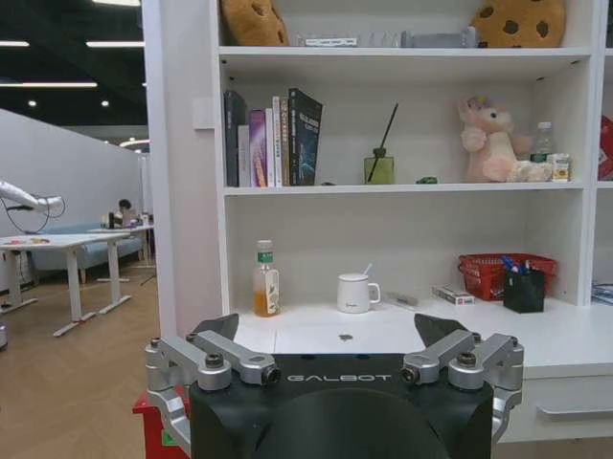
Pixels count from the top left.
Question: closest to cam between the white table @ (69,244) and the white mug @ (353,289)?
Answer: white mug

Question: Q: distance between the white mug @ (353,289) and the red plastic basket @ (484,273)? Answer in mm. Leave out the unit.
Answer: 397

